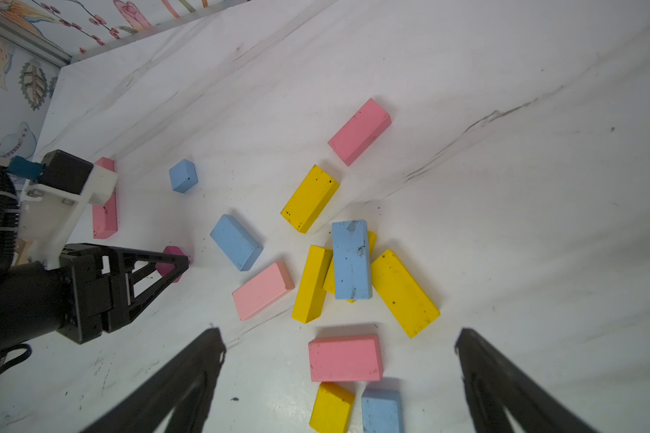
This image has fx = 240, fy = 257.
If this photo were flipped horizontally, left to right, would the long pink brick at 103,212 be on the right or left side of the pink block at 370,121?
right

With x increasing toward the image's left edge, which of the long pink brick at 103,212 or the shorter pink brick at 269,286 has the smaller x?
the shorter pink brick

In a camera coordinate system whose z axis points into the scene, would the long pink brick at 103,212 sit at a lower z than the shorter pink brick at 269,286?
no

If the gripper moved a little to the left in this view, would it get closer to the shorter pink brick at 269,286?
yes

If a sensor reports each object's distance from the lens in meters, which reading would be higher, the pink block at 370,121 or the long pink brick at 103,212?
the long pink brick

